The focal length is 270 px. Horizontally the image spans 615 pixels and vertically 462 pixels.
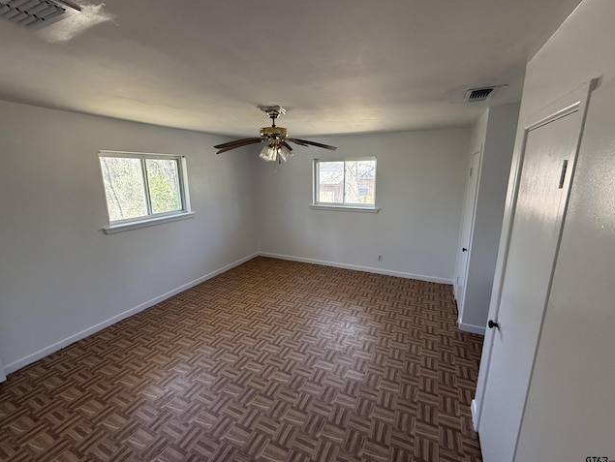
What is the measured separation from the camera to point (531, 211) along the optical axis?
4.10 feet

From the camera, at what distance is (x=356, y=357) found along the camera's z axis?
2.65 metres

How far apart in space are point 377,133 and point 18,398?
4936 mm

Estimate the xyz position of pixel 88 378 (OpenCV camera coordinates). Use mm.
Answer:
(-1968, 1323, 2414)

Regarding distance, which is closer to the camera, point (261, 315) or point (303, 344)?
point (303, 344)

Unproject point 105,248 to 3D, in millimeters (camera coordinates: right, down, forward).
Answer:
(-2325, 200, 3080)

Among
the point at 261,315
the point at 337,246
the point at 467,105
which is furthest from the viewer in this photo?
the point at 337,246

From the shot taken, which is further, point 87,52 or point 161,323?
point 161,323

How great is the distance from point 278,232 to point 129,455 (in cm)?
407

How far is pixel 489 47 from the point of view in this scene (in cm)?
125

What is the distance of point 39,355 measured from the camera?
2641mm

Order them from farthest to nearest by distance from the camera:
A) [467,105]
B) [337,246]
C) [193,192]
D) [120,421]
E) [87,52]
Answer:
[337,246] → [193,192] → [467,105] → [120,421] → [87,52]

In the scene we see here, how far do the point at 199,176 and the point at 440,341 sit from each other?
3962mm

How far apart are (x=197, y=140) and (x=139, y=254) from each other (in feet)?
6.05

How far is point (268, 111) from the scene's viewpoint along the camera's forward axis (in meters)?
2.33

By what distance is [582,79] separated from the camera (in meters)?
0.90

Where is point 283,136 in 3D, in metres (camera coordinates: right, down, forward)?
(-0.21, -0.84, 2.36)

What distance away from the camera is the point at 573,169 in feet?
2.91

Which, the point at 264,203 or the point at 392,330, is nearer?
the point at 392,330

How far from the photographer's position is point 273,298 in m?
3.87

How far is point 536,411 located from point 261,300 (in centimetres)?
320

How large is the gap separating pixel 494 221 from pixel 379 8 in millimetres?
2521

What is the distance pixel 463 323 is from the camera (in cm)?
309
